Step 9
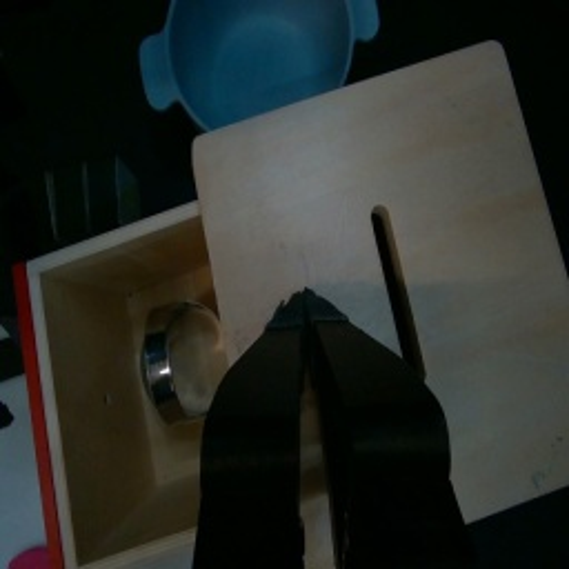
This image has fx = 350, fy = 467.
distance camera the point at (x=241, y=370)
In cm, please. 9.2 centimeters.
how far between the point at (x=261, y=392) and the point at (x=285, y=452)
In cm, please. 1.5 centimeters.
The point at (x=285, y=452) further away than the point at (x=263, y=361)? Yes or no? No.
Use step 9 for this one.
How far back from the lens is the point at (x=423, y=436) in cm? 7.1 centimeters.
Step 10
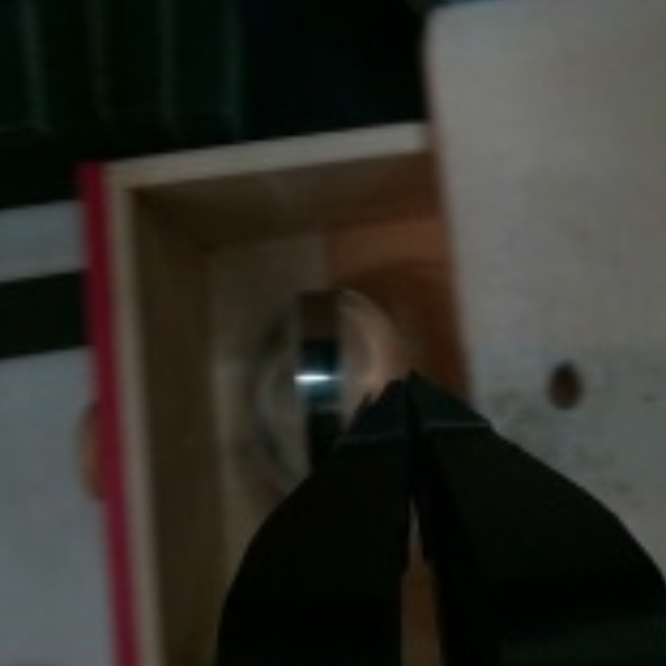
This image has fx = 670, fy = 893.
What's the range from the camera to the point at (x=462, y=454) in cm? 10.4 centimeters.
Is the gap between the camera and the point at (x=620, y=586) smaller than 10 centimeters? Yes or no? Yes.
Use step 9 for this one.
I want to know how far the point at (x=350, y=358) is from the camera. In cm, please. 9.5 centimeters.
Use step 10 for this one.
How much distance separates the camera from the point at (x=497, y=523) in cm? 8.5 centimeters.
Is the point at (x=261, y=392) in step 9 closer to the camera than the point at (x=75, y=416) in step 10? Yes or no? Yes.
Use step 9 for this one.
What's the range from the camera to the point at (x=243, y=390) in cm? 8.3 centimeters.
